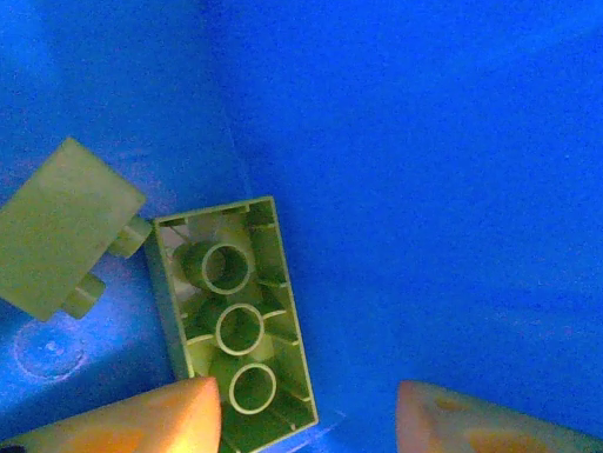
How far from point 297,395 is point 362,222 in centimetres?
5.6

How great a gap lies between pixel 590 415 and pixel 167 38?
0.13m

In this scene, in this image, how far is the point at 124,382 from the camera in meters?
0.12

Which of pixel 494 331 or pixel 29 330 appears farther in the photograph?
pixel 29 330

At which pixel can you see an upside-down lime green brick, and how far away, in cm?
(234, 319), 12.0 cm

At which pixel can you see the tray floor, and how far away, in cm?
[454, 188], 7.5 cm

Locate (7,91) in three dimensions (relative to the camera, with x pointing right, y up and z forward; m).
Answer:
(-0.069, 0.032, 0.108)

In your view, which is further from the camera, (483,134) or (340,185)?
(340,185)

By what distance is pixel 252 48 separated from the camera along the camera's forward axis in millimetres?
114

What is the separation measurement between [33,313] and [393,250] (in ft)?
0.23

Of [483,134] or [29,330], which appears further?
[29,330]

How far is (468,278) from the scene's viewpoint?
77mm

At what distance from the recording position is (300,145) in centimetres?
10.8

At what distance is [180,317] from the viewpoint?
4.28 inches

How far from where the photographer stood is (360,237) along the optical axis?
9.8 centimetres

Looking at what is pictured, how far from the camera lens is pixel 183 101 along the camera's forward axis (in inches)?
5.05

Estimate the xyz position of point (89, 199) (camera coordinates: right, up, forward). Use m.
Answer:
(-0.041, 0.005, 0.089)

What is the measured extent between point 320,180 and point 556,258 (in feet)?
0.18

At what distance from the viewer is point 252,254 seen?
0.13 metres
